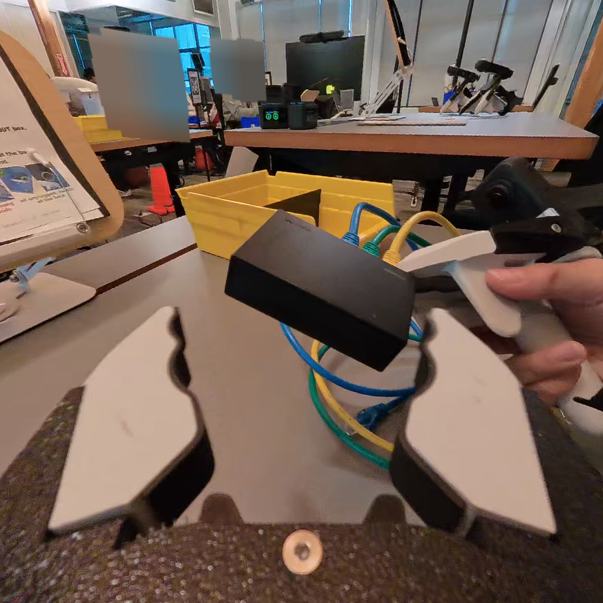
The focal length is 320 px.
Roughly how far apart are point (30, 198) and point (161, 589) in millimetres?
434

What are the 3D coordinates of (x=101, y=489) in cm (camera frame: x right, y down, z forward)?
(-3.8, 3.6, 5.8)

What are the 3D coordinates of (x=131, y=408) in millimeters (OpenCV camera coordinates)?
(-41, 26, 76)

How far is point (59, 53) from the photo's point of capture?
5.278m

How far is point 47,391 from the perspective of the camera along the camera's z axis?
29.6 cm

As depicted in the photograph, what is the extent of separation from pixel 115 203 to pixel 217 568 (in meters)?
0.476

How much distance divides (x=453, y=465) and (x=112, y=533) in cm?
6.4

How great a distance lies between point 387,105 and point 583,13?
6263 mm

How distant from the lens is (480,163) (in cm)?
63.5

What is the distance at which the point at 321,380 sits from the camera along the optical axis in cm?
26.9

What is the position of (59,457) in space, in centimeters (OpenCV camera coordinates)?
(-5.0, 3.3, 6.4)

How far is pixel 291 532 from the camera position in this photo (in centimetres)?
4.8

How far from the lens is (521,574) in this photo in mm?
46

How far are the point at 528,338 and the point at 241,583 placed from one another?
8.34 inches

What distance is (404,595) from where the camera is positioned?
0.133 feet

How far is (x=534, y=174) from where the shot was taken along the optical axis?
0.819 ft

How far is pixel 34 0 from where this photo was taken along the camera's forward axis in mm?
5076

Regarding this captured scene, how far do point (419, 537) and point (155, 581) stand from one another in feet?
0.130
